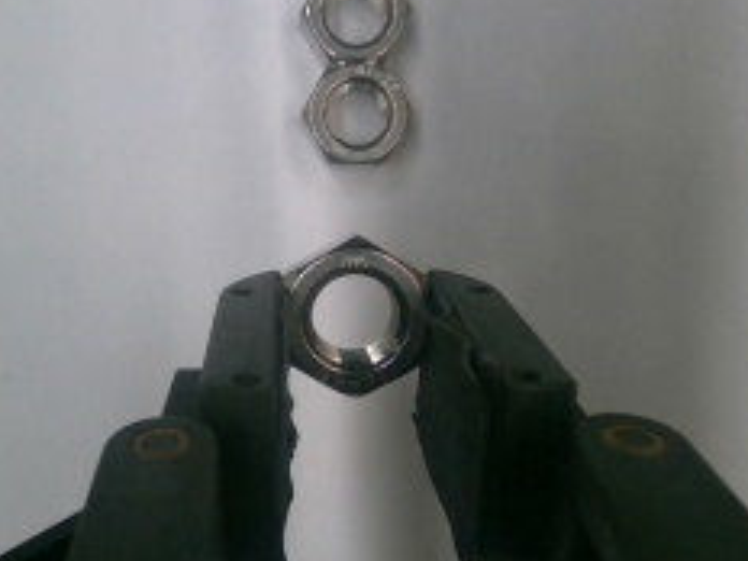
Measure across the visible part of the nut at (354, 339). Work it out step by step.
True span ~ 2.6 cm
Opposite edges: (354, 240), (354, 394)
Span in pixels = 394 - 240 = 154 px
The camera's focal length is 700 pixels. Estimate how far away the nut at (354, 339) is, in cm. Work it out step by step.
Distance from the camera = focal length * true span / span in pixels = 700 * 2.6 / 154 = 11.8 cm
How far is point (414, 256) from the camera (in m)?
0.161
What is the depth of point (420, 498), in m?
0.166
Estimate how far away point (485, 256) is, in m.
0.160
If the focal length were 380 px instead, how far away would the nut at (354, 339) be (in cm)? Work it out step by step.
Distance from the camera = focal length * true span / span in pixels = 380 * 2.6 / 154 = 6.4 cm
